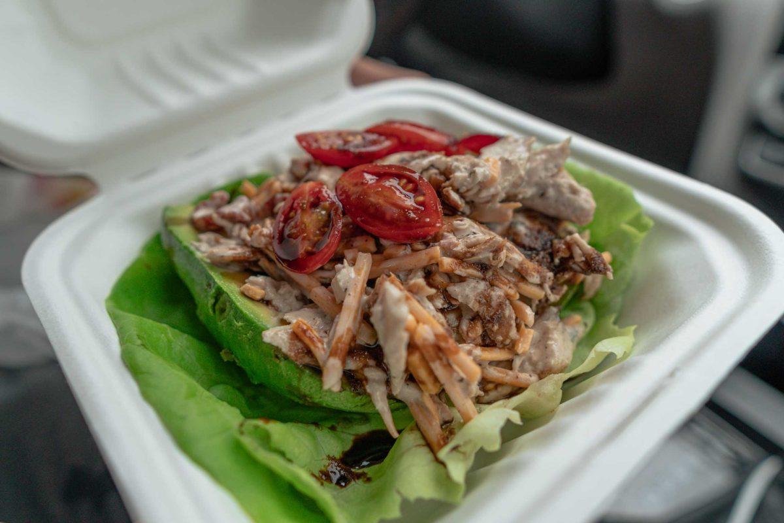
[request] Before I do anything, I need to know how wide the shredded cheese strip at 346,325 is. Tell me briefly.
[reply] Looks like 0.5 centimeters.
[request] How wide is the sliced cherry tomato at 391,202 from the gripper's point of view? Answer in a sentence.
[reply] My estimate is 1.9 centimeters.
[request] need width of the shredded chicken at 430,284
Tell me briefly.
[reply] The shredded chicken at 430,284: about 10.8 centimeters.
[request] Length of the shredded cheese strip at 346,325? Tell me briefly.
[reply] 3.5 centimeters.
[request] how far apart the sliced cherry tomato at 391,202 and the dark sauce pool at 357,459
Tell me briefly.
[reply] Around 6.7 centimeters.
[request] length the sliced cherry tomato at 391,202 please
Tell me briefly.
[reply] Estimated 2.9 centimeters.
